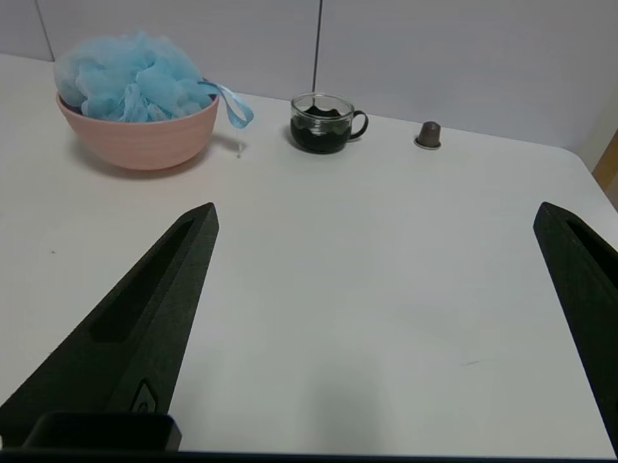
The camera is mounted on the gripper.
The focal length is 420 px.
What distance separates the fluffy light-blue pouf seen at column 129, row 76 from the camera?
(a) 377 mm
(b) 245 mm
(a) 377 mm
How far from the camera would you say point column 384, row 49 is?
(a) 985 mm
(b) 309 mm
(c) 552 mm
(c) 552 mm
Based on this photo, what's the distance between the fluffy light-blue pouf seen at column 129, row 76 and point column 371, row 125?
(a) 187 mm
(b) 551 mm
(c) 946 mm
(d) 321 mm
(d) 321 mm
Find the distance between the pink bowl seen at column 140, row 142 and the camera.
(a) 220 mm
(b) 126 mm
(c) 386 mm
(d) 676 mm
(c) 386 mm
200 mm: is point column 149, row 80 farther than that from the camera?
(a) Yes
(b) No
(a) Yes
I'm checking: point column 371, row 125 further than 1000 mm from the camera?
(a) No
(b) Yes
(a) No
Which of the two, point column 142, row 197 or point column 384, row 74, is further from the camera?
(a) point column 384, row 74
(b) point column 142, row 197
(a) point column 384, row 74
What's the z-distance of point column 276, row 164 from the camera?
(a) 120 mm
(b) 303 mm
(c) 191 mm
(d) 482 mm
(d) 482 mm
